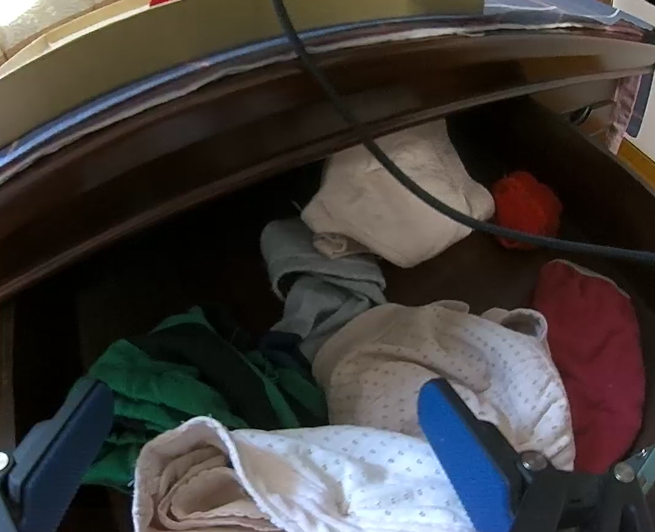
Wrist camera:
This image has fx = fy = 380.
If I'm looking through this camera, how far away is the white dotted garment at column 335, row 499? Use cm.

9.8 cm

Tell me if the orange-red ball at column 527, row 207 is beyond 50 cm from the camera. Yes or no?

no

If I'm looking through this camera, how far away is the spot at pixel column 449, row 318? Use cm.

17.9 cm

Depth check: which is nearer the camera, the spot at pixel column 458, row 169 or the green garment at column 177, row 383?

the green garment at column 177, row 383

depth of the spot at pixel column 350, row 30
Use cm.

14.8 cm

